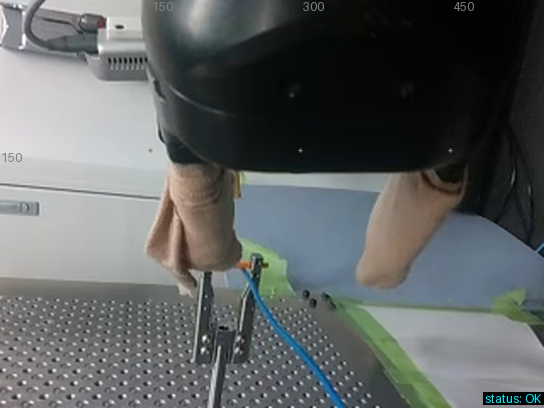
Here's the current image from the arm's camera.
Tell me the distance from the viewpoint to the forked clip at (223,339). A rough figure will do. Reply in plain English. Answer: 29cm, roughly.
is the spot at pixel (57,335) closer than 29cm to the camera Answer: no
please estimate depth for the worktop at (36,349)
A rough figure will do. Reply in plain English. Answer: Its depth is about 48cm.
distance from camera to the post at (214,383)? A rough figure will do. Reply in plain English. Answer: Looks like 29cm.
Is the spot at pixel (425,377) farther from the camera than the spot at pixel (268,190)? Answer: no
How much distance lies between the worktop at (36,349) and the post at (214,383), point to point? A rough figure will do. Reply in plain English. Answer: It's about 27cm.
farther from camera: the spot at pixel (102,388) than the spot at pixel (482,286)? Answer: no
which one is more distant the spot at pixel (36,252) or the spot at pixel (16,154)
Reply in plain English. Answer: The spot at pixel (16,154), it's more distant.
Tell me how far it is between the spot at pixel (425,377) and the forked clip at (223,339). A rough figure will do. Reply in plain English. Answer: roughly 32cm
